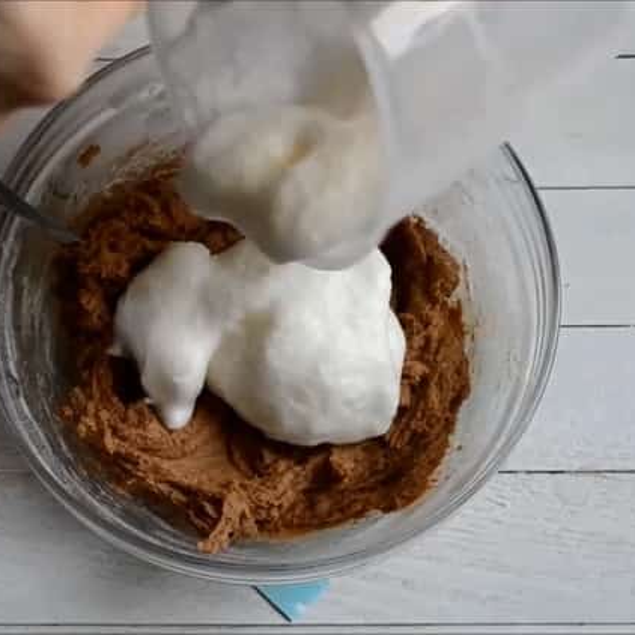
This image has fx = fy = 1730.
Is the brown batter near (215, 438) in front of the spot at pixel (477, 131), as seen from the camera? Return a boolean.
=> false
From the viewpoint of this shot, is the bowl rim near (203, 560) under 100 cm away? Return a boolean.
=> true
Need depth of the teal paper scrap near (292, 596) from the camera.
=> approx. 79.6 cm
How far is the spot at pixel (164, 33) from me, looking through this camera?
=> approx. 61.0 cm
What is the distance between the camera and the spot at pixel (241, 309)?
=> approx. 74.4 cm
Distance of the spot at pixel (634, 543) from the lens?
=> approx. 81.2 cm
